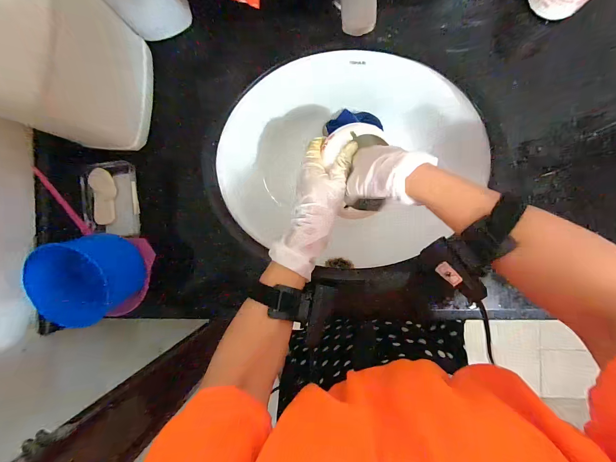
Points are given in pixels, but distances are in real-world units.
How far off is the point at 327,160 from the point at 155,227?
0.266m

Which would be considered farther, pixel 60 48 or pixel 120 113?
pixel 120 113

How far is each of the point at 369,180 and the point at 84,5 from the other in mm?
367

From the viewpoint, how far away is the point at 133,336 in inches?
20.31

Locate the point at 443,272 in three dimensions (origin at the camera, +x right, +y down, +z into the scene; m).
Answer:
(0.139, 0.043, 0.279)

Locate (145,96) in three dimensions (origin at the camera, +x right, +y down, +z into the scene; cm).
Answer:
(-22.9, -19.1, 40.8)

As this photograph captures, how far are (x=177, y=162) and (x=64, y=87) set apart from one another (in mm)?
153

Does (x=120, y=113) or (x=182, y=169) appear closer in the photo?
(x=120, y=113)

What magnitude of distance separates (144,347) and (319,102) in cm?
58.0

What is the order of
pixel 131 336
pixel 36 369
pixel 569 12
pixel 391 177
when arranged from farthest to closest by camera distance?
1. pixel 131 336
2. pixel 36 369
3. pixel 569 12
4. pixel 391 177

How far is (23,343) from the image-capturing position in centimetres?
36.4

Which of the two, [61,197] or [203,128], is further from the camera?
[203,128]

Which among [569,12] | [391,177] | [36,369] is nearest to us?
[391,177]

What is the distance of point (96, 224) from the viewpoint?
43.6 cm

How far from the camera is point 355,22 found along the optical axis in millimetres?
276

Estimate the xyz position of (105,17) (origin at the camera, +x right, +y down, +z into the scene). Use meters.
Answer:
(-0.237, -0.252, 0.342)

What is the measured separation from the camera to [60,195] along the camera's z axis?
0.375 meters

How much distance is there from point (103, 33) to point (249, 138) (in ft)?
0.733

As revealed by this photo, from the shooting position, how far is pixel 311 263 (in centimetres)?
33.3

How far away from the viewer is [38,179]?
1.182 feet

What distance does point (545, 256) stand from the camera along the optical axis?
0.220m

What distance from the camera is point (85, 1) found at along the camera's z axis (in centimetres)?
32.0

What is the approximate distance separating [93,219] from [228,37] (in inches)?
13.24
